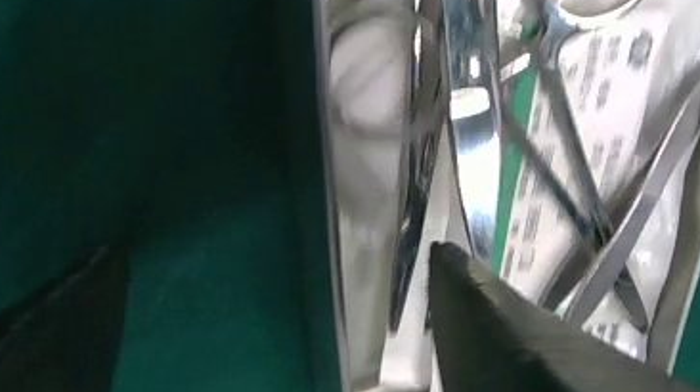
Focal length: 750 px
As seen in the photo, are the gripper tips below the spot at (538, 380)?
No.
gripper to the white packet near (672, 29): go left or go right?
It's right for the white packet near (672, 29).
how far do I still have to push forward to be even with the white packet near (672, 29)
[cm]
Approx. 3.1cm.
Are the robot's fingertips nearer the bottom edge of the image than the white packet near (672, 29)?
Yes.
